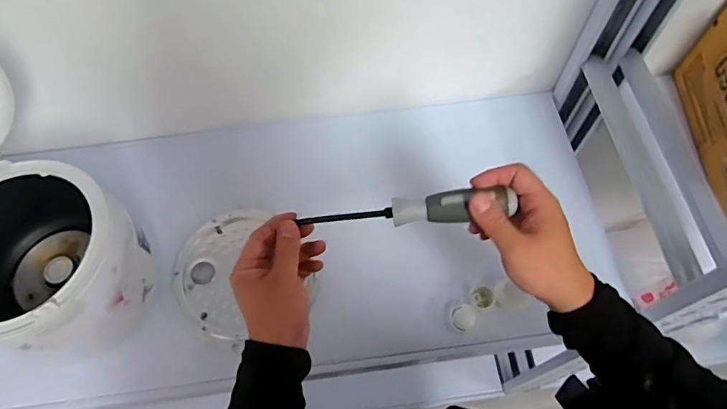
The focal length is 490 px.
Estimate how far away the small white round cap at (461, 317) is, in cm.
65.2
